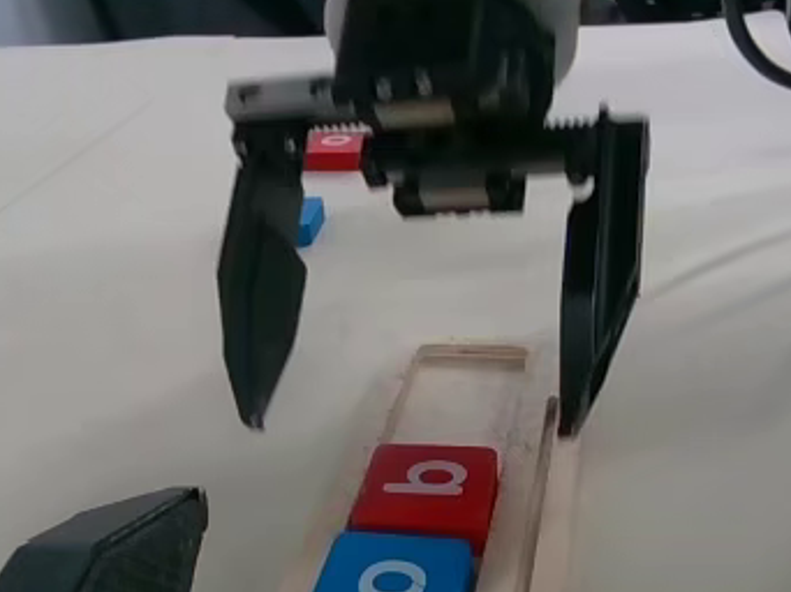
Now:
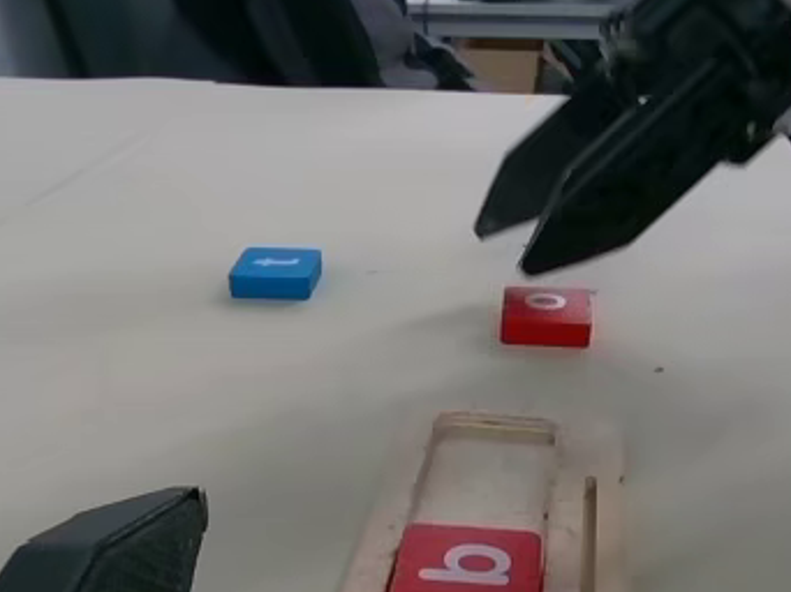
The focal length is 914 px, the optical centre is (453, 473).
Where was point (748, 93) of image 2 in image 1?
moved
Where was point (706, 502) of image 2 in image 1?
[667, 417]
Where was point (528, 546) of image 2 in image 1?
[485, 461]
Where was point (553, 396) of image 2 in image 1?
[534, 325]
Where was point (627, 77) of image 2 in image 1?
moved
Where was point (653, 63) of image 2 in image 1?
moved
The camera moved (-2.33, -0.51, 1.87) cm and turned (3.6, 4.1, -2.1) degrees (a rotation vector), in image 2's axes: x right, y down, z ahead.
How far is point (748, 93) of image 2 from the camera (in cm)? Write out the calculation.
Match in image 1: it moved, so can't triangulate
Depth by eye: about 23.4 cm
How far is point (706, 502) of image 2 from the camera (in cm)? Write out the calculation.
Match in image 1: (667, 417)
Lens distortion: small
Corrected for the turn = (667, 417) rotated by (-3.6, -4.1, 2.1) degrees = (600, 481)
Parallax in x = 600 - 706 = -106 px
Pixels from centre = 600 - 453 = 147 px
Depth = (focal length * move right - pixels from centre * move ahead) / parallax = (914 * (-2.33) - 147 * 1.87) / (-106) = (-2129.62 - 274.89) / (-106) = -2404.51 / (-106) = 22.7 cm
